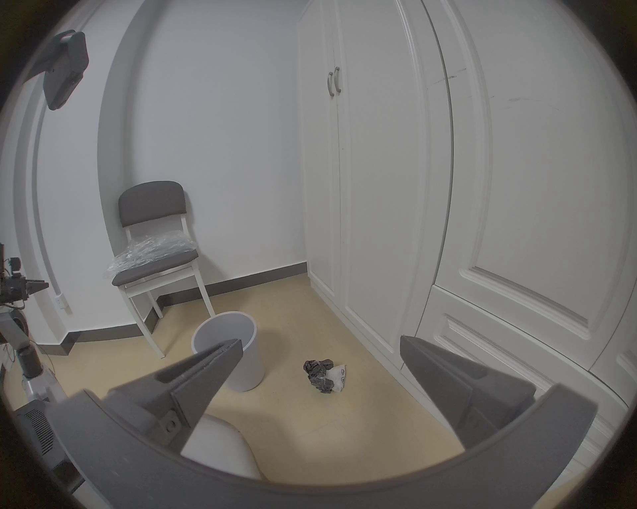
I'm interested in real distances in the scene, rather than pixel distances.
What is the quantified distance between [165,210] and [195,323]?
66.3 centimetres

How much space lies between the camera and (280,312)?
3.099 feet

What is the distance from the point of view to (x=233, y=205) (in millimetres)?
984

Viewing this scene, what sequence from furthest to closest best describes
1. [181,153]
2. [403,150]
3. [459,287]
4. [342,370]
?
[181,153] > [342,370] > [403,150] > [459,287]

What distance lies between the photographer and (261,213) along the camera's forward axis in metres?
1.084

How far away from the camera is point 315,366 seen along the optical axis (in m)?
0.485

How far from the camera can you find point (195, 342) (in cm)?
45.5

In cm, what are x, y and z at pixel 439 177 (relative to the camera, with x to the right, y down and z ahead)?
(24.4, -15.7, 28.3)

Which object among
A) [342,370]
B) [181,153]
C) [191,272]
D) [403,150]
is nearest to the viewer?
[403,150]

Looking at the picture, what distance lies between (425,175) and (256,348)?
2.201 feet

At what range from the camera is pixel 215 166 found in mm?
858

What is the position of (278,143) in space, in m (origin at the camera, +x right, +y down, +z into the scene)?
(-0.253, -0.719, 0.975)

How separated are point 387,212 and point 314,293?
0.793 meters

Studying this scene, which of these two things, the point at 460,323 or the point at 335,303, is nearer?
the point at 460,323

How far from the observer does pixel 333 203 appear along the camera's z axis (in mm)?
674

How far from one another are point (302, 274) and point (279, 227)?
0.422 metres

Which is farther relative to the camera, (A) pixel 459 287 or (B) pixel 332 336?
(B) pixel 332 336

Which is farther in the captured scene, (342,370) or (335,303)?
(335,303)

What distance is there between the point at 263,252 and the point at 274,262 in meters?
0.116

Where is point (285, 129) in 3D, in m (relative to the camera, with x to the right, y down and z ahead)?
(-0.210, -0.822, 0.956)

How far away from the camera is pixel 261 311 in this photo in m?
0.951

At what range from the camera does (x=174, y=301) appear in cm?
96.1

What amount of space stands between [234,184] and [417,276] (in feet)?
3.474
